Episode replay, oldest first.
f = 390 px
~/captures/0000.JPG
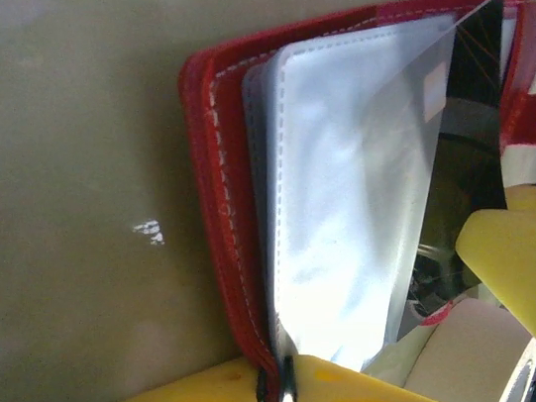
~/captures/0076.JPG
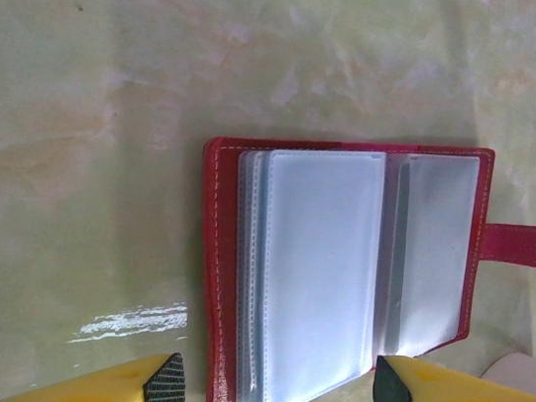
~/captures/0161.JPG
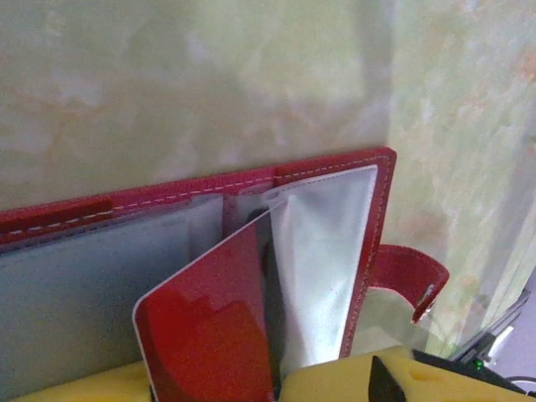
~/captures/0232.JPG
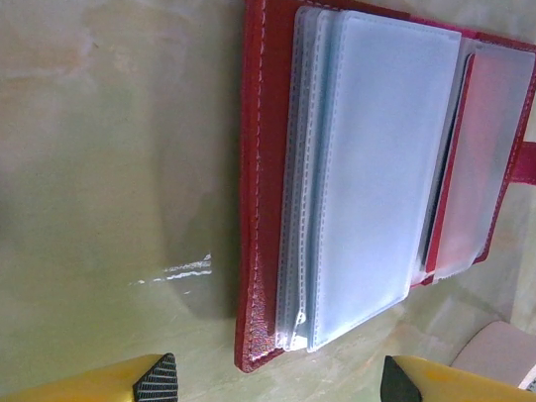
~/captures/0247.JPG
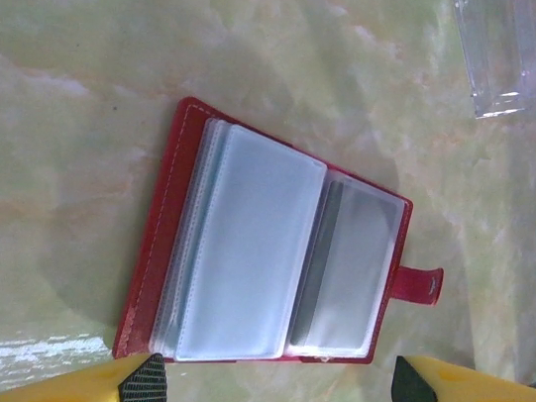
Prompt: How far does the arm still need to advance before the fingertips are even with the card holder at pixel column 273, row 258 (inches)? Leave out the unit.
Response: 3.0

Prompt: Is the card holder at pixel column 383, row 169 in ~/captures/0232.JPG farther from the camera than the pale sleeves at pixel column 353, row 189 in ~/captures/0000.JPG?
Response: Yes

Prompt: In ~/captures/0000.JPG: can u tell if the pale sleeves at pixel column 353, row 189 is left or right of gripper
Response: right

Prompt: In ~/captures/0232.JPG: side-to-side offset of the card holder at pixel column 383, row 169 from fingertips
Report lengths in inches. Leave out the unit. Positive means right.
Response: 1.2

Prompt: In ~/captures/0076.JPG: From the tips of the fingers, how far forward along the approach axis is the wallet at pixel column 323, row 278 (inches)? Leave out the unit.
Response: 1.8

